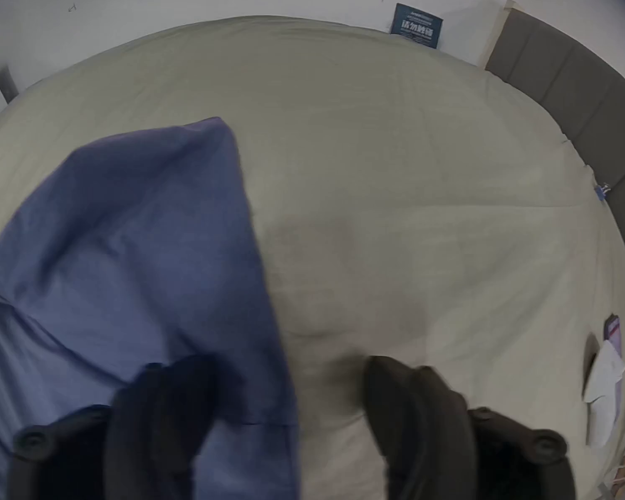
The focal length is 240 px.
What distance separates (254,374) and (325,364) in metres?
0.033

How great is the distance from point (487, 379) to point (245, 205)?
178 millimetres

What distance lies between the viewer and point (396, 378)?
0.265 ft

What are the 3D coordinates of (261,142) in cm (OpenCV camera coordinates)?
(-3.6, -7.8, 15.8)

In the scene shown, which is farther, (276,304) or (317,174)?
(317,174)

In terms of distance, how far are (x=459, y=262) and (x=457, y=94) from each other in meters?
0.298

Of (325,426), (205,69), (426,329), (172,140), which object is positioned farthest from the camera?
(205,69)

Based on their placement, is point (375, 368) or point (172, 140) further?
point (172, 140)

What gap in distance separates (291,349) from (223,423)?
51 millimetres

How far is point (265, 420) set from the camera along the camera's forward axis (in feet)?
0.291

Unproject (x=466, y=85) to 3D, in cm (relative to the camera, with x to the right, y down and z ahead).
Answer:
(28.5, -29.7, 30.6)

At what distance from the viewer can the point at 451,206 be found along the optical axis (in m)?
0.153

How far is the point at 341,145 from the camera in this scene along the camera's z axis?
6.52 inches

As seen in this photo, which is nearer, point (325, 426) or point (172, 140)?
point (325, 426)

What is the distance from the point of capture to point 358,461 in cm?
8.1

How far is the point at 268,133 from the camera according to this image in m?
0.164

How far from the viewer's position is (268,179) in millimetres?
143

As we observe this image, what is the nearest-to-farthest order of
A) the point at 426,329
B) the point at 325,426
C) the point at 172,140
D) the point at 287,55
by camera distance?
the point at 325,426 → the point at 426,329 → the point at 172,140 → the point at 287,55

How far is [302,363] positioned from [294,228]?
0.230 feet

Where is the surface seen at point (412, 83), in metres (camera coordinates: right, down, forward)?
(0.138, -0.223, 0.253)

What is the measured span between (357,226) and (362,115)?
121mm

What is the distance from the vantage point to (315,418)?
90mm

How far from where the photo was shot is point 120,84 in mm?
208
